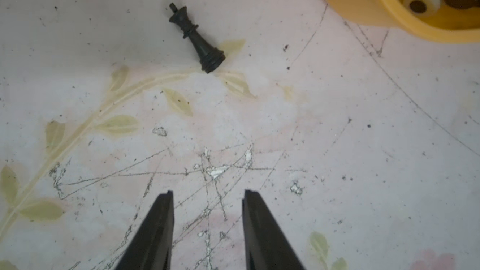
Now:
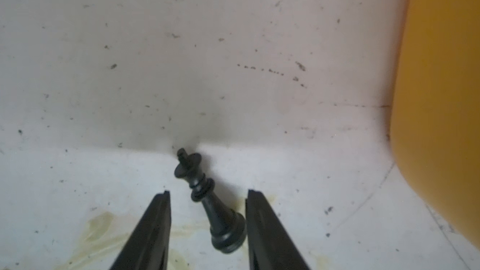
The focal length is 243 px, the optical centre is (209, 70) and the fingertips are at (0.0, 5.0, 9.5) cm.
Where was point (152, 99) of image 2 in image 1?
out of view
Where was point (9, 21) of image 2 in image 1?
out of view
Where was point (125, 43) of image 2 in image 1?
out of view
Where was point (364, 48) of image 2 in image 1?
out of view
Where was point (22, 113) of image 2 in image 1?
out of view
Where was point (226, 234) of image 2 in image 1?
[210, 56]
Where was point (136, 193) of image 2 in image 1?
[143, 48]
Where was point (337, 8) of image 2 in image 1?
out of view
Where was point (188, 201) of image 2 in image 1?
[182, 49]
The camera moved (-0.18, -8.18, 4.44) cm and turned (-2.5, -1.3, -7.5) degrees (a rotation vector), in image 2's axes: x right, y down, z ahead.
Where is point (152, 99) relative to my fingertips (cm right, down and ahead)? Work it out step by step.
Match in image 1: out of view, so can't triangulate
Depth by eye ≈ 11.0 cm
Right of the camera = (x − centre x) × depth ÷ focal length = (152 − 209) × 11.0 ÷ 243 = -2.6 cm
Down from the camera = (y − centre y) × depth ÷ focal length = (99 − 70) × 11.0 ÷ 243 = 1.3 cm
From the fingertips = (right, down, depth) − fingertips = (-2.6, 1.3, 11.0) − (0.0, 5.0, 9.5) = (-2.6, -3.7, 1.5) cm
Would closing now pinch that exact spot? no
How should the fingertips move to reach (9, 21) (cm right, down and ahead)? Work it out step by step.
Match in image 1: out of view, so can't triangulate
Depth by eye ≈ 10.1 cm
Right of the camera = (x − centre x) × depth ÷ focal length = (9 − 209) × 10.1 ÷ 243 = -8.3 cm
Down from the camera = (y − centre y) × depth ÷ focal length = (21 − 70) × 10.1 ÷ 243 = -2.0 cm
From the fingertips = (right, down, depth) − fingertips = (-8.3, -2.0, 10.1) − (0.0, 5.0, 9.5) = (-8.3, -7.0, 0.6) cm
Would closing now pinch that exact spot? no
